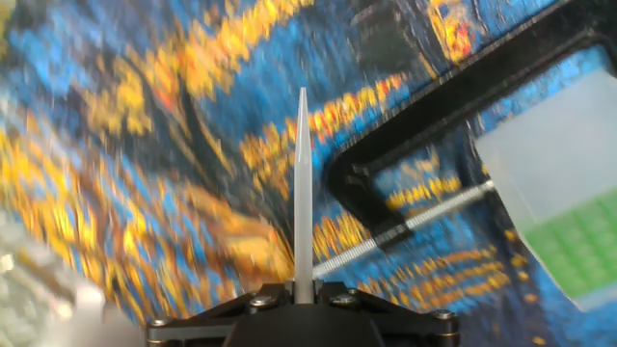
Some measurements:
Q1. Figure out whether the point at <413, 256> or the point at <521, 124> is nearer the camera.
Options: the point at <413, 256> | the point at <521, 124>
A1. the point at <521, 124>

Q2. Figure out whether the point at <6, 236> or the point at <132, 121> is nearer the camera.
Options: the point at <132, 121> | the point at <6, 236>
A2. the point at <132, 121>

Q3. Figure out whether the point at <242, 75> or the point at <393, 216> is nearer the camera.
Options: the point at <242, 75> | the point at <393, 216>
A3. the point at <242, 75>

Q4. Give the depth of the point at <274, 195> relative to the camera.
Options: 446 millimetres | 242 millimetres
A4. 446 millimetres

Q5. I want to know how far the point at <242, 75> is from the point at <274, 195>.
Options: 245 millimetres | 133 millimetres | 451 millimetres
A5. 133 millimetres

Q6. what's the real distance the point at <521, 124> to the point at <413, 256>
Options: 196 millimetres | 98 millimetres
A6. 196 millimetres

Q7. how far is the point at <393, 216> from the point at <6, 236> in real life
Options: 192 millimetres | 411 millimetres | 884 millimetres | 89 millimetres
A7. 411 millimetres

